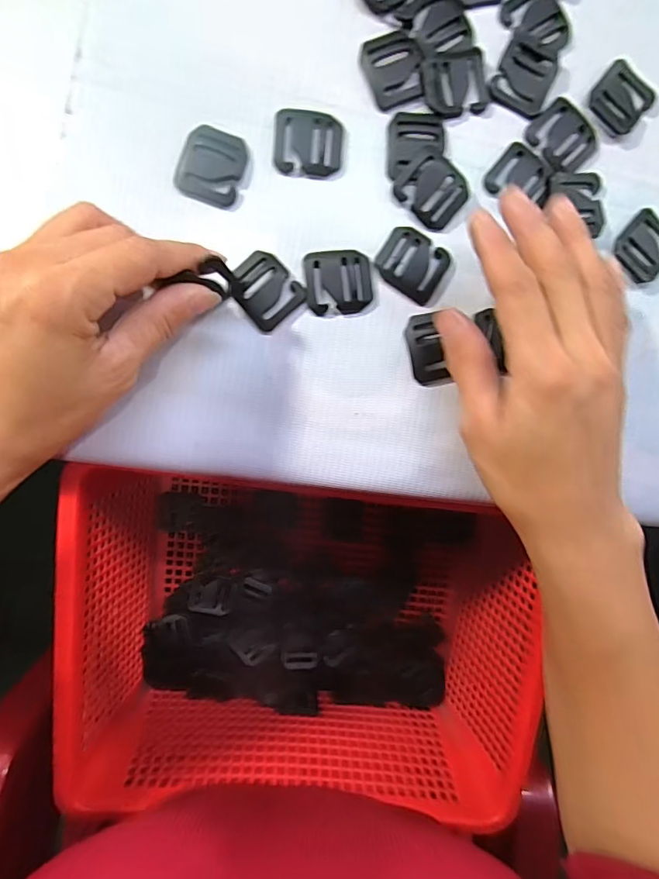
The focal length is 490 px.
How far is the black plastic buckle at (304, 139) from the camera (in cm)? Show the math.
Edges: (273, 144), (343, 143)
Actual size ≈ 3.6 cm
Size in pixels = sqrt((343 - 273)^2 + (144 - 143)^2) = 70 px
Distance = focal length * actual size / size in pixels = 490 * 3.6 / 70 = 25.2 cm
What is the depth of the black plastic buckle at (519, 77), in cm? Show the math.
Edges: (540, 45), (508, 109)
Actual size ≈ 3.7 cm
Size in pixels = sqrt((540 - 508)^2 + (109 - 45)^2) = 72 px
Distance = focal length * actual size / size in pixels = 490 * 3.7 / 72 = 25.2 cm
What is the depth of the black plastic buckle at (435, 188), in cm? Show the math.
Edges: (407, 165), (457, 214)
Actual size ≈ 3.6 cm
Size in pixels = sqrt((457 - 407)^2 + (214 - 165)^2) = 70 px
Distance = focal length * actual size / size in pixels = 490 * 3.6 / 70 = 25.2 cm
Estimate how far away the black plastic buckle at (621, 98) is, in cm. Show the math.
Edges: (643, 80), (600, 123)
Actual size ≈ 3.3 cm
Size in pixels = sqrt((643 - 600)^2 + (123 - 80)^2) = 61 px
Distance = focal length * actual size / size in pixels = 490 * 3.3 / 61 = 26.5 cm
